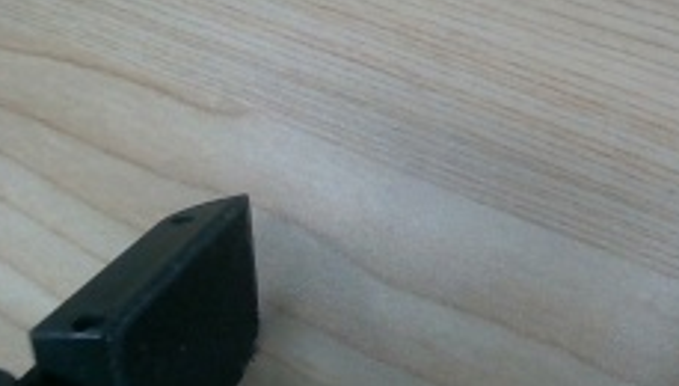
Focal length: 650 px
Q: depth of the point at [398, 69]
A: 12.7 centimetres
Q: Tell me how far into the scene the point at [618, 111] sits, measured from the camera.
A: 11.5 centimetres
Q: Need to know the nearer one: the point at [475, 37] or the point at [253, 342].
A: The point at [253, 342]
Q: In this picture, how far from the camera is the point at [81, 173]?
A: 12.6 centimetres
